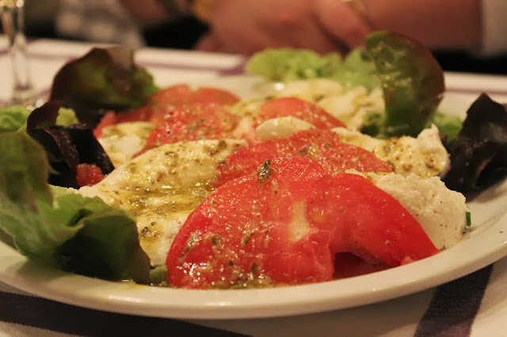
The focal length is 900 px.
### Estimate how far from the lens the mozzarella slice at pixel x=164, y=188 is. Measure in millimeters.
Roughly 337 millimetres from the viewpoint.

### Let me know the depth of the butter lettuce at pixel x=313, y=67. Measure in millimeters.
Somewhere near 490 millimetres.

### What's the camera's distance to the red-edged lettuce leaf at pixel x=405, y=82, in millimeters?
Somewhere near 385 millimetres.

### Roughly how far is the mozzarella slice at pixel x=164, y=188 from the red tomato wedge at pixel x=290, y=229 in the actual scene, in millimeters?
Just about 63 millimetres.

